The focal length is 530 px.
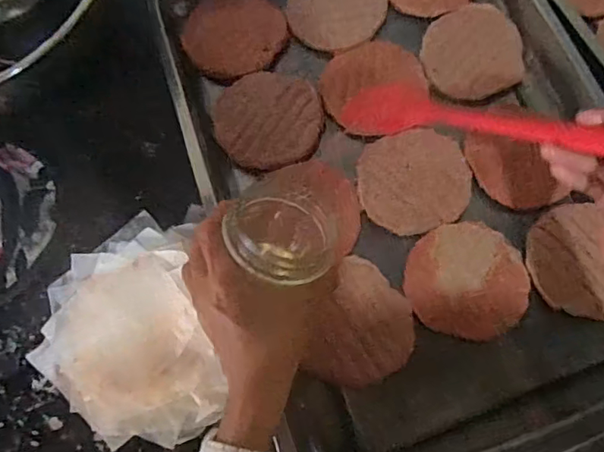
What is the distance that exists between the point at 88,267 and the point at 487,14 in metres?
0.487

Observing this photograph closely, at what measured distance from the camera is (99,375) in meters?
0.485

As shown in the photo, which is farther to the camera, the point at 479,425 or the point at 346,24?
the point at 346,24

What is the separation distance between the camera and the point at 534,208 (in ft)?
1.609

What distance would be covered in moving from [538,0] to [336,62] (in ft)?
0.713

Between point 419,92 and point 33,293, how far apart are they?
0.427 metres

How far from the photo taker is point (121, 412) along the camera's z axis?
473 mm

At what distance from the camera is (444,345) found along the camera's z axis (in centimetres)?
45.2

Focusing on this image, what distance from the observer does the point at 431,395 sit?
17.28 inches

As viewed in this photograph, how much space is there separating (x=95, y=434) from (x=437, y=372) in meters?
0.304

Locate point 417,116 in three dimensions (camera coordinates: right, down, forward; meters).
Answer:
(0.121, -0.113, 0.531)

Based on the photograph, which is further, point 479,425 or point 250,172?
point 250,172

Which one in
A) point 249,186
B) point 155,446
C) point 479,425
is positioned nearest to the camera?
point 479,425

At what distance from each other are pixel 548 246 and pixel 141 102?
1.465 ft

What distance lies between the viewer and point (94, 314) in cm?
50.5

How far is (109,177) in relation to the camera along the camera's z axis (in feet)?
1.882

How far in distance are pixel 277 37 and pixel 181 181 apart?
0.622 feet

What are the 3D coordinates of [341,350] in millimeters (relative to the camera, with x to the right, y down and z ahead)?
(36, 108, 453)

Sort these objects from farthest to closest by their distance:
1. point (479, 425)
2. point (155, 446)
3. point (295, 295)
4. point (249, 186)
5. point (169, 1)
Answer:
point (169, 1) → point (249, 186) → point (155, 446) → point (479, 425) → point (295, 295)

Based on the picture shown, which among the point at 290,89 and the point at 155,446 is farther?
the point at 290,89

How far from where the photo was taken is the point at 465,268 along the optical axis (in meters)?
0.471

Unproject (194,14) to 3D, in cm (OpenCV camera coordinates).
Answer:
(-11.5, -23.2, 60.0)

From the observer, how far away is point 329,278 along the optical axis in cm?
38.9
